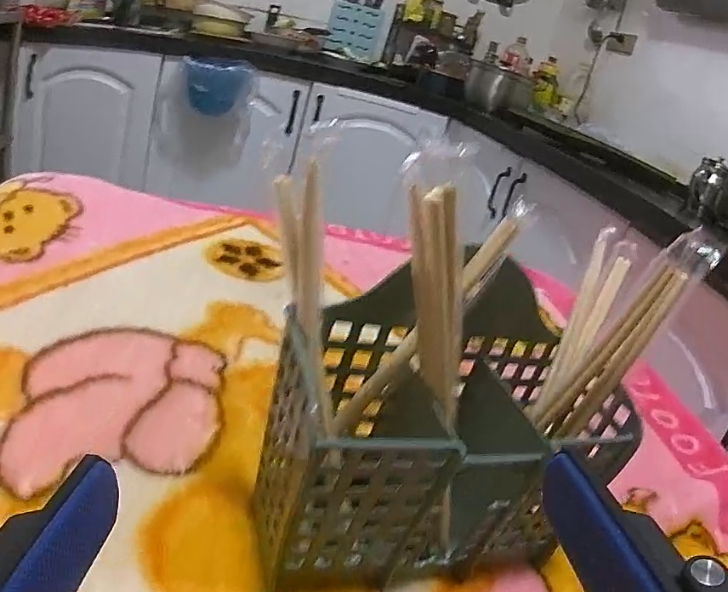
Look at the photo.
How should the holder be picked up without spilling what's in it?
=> Keep it upright and lift gently.
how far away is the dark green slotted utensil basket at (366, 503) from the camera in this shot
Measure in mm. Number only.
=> 201
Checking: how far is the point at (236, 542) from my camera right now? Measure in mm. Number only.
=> 242
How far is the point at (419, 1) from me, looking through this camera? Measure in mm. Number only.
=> 1675
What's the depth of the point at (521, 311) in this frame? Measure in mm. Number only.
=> 267
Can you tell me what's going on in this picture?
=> A slotted plastic holder with wrapped wooden chopsticks stands on a colorful cartoon-patterned cloth in a kitchen, with a gripper's blue fingers at the lower edges.
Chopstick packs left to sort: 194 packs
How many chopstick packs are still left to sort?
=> There are 194 packs left to sort.
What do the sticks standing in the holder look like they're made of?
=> They appear to be made of light-colored wood or bamboo.
